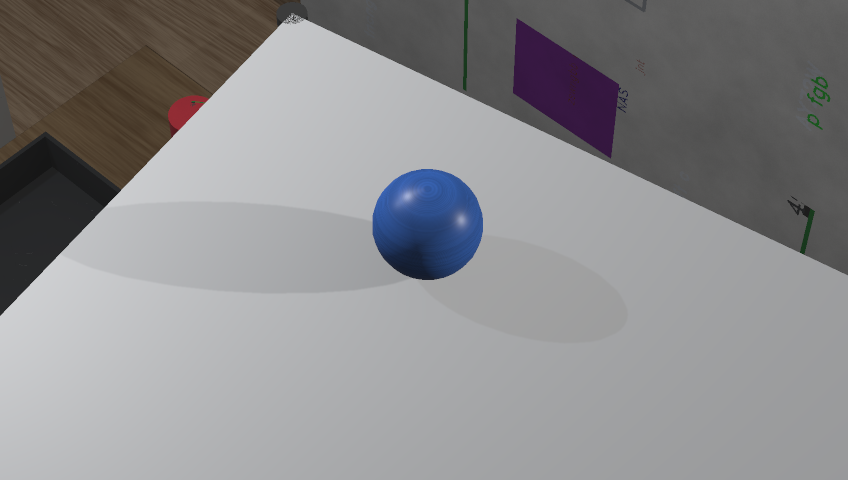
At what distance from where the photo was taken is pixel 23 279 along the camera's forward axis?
1.384 m

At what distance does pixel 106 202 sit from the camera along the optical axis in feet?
4.646

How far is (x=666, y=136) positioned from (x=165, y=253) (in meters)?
0.759

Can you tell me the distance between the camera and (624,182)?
29.00 inches

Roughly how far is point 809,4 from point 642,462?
633 millimetres

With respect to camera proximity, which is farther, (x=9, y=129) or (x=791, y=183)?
(x=9, y=129)

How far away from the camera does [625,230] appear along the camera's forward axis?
72.2 cm

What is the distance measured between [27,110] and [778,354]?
194.0cm

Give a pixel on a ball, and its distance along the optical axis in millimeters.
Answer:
(427, 224), 679 millimeters

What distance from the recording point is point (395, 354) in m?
0.688

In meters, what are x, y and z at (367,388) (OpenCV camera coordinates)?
(-0.020, 0.052, 0.679)

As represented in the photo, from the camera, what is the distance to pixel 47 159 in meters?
1.440

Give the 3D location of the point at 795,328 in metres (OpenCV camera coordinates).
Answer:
(0.132, 0.031, 0.694)

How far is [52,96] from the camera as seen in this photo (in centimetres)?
252.4

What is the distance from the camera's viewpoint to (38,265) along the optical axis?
1392 millimetres

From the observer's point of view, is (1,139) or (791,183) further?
(1,139)

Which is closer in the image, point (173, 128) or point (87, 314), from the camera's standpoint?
point (87, 314)

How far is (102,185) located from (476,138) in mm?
698
